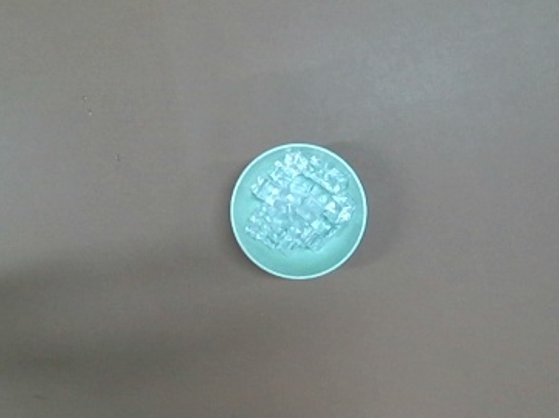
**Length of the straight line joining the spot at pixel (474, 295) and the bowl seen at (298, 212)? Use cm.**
~21.5 cm

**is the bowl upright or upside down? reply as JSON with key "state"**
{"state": "upright"}

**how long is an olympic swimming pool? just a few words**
50 metres

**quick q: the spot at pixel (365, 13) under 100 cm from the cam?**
yep

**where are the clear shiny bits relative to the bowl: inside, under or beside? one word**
inside

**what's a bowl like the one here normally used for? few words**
holding or serving food

